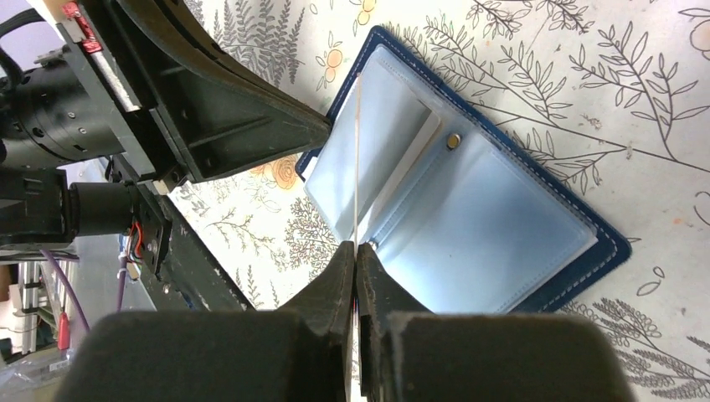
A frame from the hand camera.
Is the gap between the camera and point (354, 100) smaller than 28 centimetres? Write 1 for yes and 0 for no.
1
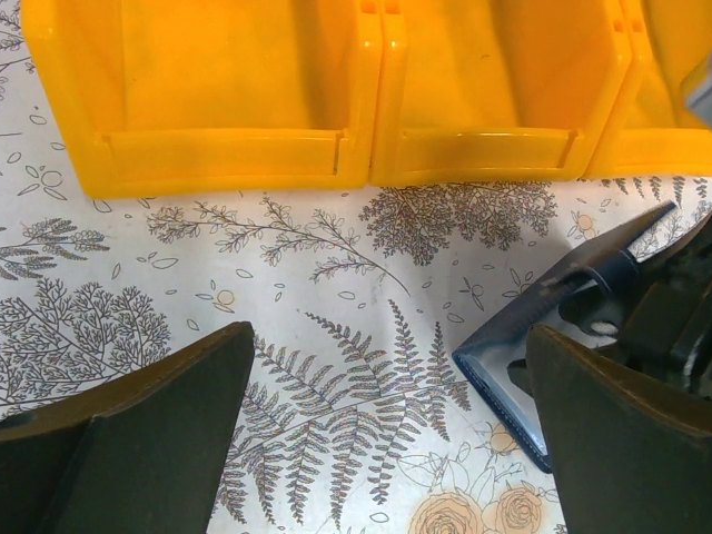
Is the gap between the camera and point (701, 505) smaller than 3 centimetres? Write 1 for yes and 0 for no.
0
